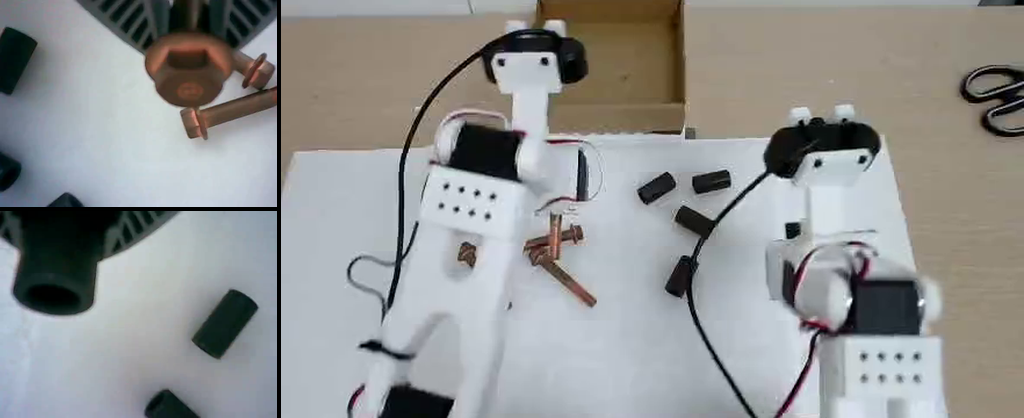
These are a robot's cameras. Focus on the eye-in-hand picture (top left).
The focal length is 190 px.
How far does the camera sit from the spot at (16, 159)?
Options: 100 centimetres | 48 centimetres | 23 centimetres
23 centimetres

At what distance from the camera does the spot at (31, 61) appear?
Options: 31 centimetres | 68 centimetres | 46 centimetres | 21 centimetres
21 centimetres

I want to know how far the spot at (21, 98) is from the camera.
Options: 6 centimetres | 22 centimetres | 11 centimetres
22 centimetres

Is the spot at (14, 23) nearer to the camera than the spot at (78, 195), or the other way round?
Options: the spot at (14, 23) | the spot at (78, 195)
the spot at (14, 23)

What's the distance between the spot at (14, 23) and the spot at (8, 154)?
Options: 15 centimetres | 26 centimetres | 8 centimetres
15 centimetres

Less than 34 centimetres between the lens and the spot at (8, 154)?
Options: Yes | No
Yes

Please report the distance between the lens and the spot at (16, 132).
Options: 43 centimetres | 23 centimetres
23 centimetres

